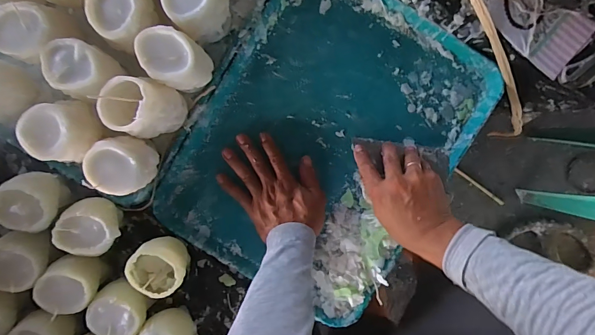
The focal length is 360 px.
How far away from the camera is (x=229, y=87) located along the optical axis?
0.51 m

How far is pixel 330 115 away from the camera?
1.696 feet

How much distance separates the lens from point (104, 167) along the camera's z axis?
0.41m

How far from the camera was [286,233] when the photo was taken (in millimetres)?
471

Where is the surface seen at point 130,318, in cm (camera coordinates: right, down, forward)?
(-21.6, 19.4, 46.0)

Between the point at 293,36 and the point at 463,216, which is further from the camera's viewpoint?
the point at 463,216

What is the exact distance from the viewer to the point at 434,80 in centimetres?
51.2

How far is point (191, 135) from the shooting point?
0.50m

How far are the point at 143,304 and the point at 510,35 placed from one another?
1.963 feet

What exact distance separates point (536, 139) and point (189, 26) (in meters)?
1.21

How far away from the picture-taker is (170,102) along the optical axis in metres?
0.45

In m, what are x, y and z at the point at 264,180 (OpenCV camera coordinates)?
(-0.046, 0.018, 0.500)

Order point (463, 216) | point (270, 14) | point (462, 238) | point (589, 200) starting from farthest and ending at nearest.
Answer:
point (463, 216)
point (589, 200)
point (270, 14)
point (462, 238)

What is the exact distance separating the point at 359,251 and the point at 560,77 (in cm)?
35.0

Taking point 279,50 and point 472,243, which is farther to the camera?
point 279,50

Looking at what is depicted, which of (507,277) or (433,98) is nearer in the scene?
(507,277)

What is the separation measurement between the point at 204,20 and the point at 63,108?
0.643 ft

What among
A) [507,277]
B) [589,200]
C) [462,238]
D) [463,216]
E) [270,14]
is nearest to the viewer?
[507,277]

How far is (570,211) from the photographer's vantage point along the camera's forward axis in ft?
3.48

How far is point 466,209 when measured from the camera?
1200 mm

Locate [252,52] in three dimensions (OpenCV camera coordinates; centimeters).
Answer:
(-6.4, -16.2, 50.1)

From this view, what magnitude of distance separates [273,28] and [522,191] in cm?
109.0

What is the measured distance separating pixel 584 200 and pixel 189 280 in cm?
109.2
